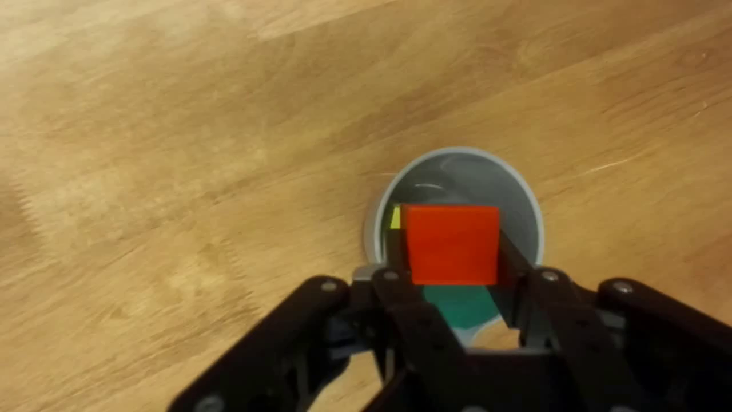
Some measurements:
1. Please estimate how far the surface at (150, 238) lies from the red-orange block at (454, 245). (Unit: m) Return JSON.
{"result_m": 0.162}
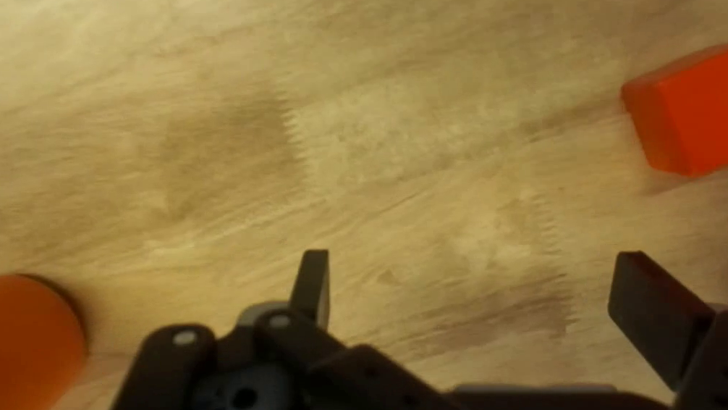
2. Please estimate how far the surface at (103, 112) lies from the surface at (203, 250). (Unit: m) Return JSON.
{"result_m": 0.065}
